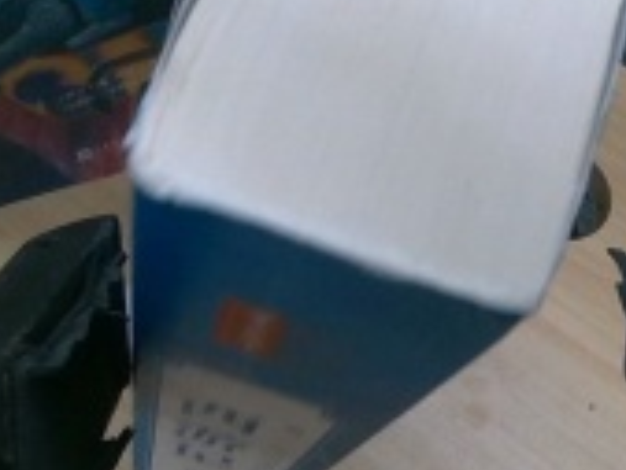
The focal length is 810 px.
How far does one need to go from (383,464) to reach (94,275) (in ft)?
0.723

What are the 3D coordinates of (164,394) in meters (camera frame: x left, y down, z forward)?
(0.015, 0.016, 0.080)

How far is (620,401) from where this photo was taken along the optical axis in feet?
1.014

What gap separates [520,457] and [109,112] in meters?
0.197

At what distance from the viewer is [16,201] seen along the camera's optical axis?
314 millimetres

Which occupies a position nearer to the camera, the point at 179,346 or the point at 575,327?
the point at 179,346

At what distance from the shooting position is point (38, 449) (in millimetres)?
70

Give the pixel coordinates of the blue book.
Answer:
(394, 79)

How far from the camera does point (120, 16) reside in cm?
25.5

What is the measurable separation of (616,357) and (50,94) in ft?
0.766

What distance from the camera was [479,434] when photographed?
11.68 inches

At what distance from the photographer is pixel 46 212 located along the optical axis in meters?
0.313

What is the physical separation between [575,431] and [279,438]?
232 mm

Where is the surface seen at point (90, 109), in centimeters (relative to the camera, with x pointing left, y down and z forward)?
(8.1, -4.6, 29.2)

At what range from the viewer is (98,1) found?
0.796 feet

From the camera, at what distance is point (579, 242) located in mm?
339
